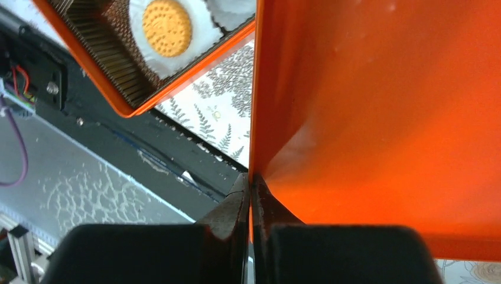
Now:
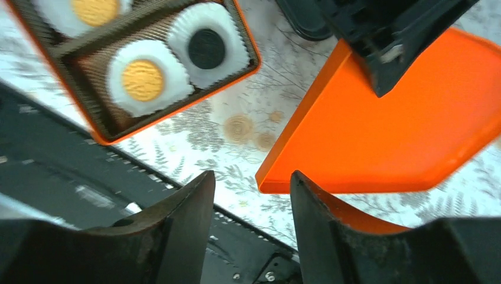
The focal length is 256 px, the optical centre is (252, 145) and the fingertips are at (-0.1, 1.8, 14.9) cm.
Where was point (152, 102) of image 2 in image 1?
[179, 57]
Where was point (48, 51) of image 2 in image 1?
[54, 5]
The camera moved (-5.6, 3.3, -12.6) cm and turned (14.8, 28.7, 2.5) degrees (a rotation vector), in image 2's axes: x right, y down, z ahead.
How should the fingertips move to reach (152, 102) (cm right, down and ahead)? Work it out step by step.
Match in image 1: (179, 57)
Lens distortion: small
Without the rotation = (179, 57) rotated by (-14.8, -28.7, -2.5) degrees = (7, 118)
Parallax in x = 7 - 152 = -145 px
Pixels from centre = 7 - 252 = -245 px
Depth = (focal length * move right - pixels from centre * move ahead) / parallax = (256 * (-5.6) - (-245) * (-12.6)) / (-145) = (-1433.6 - 3087) / (-145) = -4520.6 / (-145) = 31.2 cm
Right of the camera = (x - centre x) * depth / focal length = (152 - 252) * 31.2 / 256 = -12.2 cm
Down from the camera = (y - centre y) * depth / focal length = (102 - 145) * 31.2 / 256 = -5.2 cm
From the fingertips = (right, down, depth) - fingertips = (-12.2, -5.2, 31.2) - (-0.1, 1.8, 14.9) = (-12.1, -7.0, 16.3) cm
Between the fingers? no
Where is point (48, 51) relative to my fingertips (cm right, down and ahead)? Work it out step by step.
Match in image 1: (54, 5)
Lens distortion: small
Without the rotation = (54, 5) rotated by (-14.8, -28.7, -2.5) degrees = (-260, 22)
Parallax in x = -260 - 48 = -308 px
Pixels from centre = -260 - 252 = -512 px
Depth = (focal length * move right - pixels from centre * move ahead) / parallax = (256 * (-5.6) - (-512) * (-12.6)) / (-308) = (-1433.6 - 6451.2) / (-308) = -7884.8 / (-308) = 25.6 cm
Right of the camera ~ -20.7 cm
Down from the camera ~ -9.5 cm
From the fingertips = (right, down, depth) - fingertips = (-20.7, -9.5, 25.6) - (-0.1, 1.8, 14.9) = (-20.6, -11.3, 10.7) cm
Between the fingers? no
